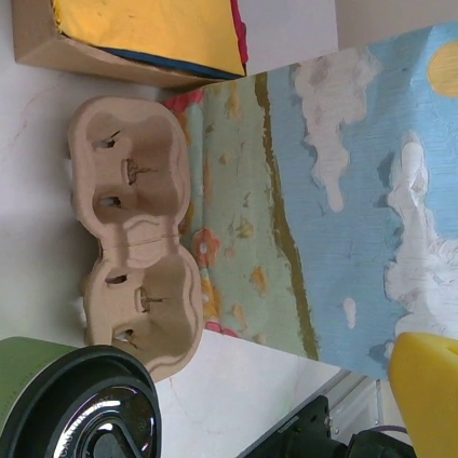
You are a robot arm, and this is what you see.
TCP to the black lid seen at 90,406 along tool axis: 2.5 inches
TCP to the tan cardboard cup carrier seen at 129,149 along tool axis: 10.8 inches
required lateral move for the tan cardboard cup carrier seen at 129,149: left
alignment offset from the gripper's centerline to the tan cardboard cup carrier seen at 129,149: left by 1.5 inches / down by 1.8 inches
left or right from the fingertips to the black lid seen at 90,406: left
